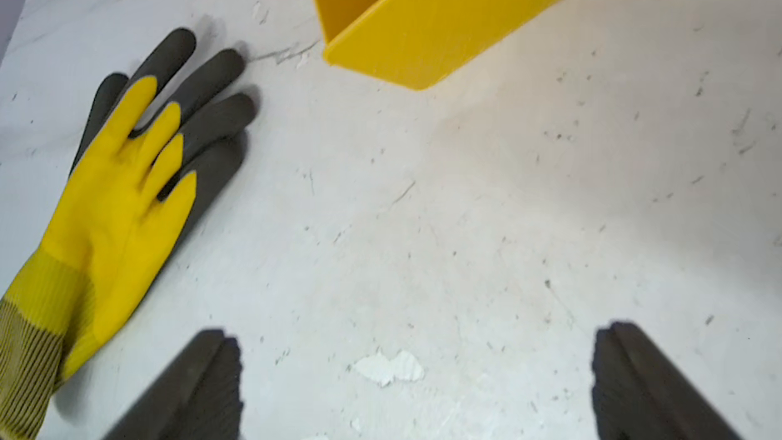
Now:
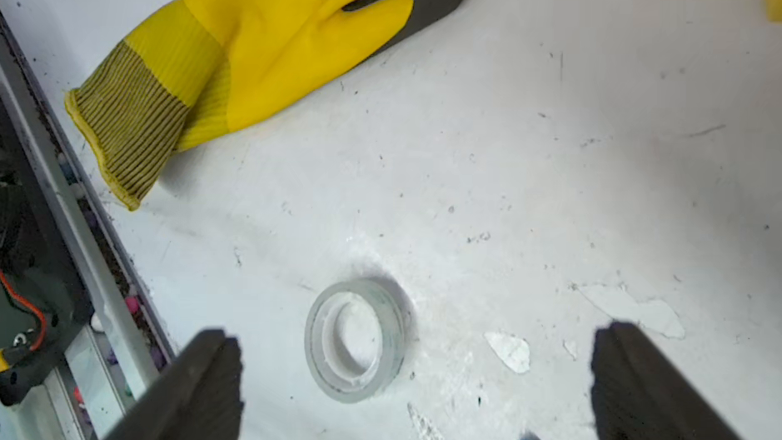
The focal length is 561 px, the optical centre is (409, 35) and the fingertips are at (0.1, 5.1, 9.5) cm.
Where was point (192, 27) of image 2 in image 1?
[50, 265]
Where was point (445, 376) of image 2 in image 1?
out of view
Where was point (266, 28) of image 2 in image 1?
[112, 240]
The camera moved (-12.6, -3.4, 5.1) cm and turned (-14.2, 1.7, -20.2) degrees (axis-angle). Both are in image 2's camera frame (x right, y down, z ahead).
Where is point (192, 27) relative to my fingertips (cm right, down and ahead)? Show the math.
Same point in image 1: (50, 265)
Lens distortion: small
Corrected for the turn = (50, 265) rotated by (14.2, -1.7, 20.2) degrees = (9, -14)
Parallax in x = 9 - 192 = -183 px
Pixels from centre = 9 - 409 = -400 px
Depth = (focal length * move right - pixels from centre * move ahead) / parallax = (561 * (-12.6) - (-400) * 5.1) / (-183) = (-7068.6 - (-2040)) / (-183) = -5028.6 / (-183) = 27.5 cm
Right of the camera = (x - centre x) * depth / focal length = (192 - 409) * 27.5 / 561 = -10.6 cm
Down from the camera = (y - centre y) * depth / focal length = (27 - 35) * 27.5 / 561 = -0.4 cm
From the fingertips = (right, down, depth) - fingertips = (-10.6, -0.4, 27.5) - (0.1, 5.1, 9.5) = (-10.7, -5.5, 18.0) cm
Would the fingertips close on that exact spot? no
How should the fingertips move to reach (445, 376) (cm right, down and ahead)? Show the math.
Same point in image 1: out of view, so can't triangulate
Depth: about 21.8 cm
Right of the camera: about 1.4 cm
Down from the camera: about 12.4 cm
From the fingertips = (right, down, depth) - fingertips = (1.4, 12.4, 21.8) - (0.1, 5.1, 9.5) = (1.3, 7.3, 12.3) cm
Would the fingertips close on that exact spot? no
